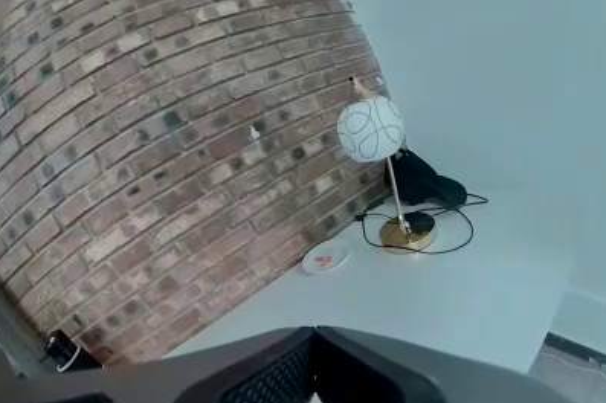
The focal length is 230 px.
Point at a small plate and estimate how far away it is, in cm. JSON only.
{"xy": [330, 255], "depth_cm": 65.1}
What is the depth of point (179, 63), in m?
0.466
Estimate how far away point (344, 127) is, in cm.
40.8
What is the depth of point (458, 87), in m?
0.564
